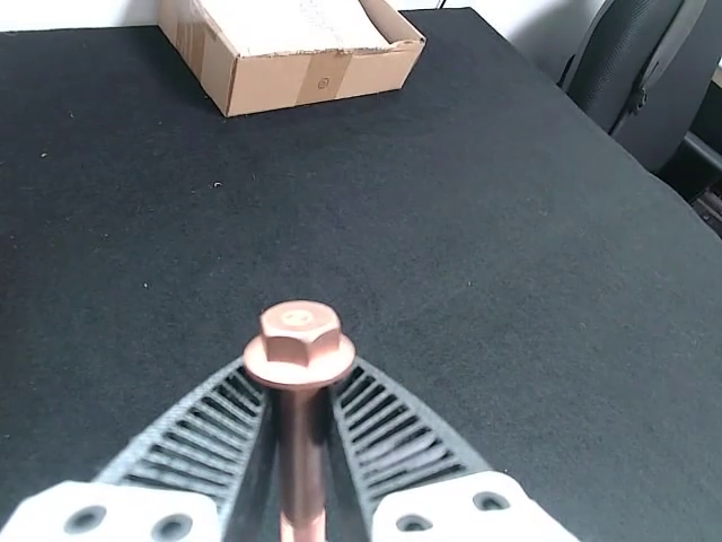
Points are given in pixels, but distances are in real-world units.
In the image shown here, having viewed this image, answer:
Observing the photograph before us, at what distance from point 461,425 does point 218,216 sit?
0.619 feet

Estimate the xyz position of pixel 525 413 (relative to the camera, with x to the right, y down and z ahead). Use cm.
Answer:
(10.8, 9.2, 31.4)

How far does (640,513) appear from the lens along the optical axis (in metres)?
0.303

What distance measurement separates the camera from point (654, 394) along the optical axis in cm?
36.4

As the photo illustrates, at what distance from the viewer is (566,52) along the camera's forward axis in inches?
27.50

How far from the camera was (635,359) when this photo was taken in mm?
378

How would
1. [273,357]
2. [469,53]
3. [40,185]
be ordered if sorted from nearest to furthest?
1. [273,357]
2. [40,185]
3. [469,53]

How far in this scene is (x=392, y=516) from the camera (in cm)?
7.3

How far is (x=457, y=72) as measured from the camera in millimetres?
523

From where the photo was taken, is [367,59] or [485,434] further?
[367,59]

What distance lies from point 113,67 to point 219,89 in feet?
0.235

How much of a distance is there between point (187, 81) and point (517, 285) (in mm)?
281

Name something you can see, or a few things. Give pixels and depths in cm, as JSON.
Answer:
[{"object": "copper bolt", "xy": [299, 340], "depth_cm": 10.3}]

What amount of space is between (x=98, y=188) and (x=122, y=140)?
0.042 metres

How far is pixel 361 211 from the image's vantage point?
0.360 metres

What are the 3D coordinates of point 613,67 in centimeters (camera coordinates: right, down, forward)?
(31.3, -23.1, 60.9)

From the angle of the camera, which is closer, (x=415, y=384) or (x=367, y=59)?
(x=415, y=384)

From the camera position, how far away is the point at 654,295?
0.431 metres
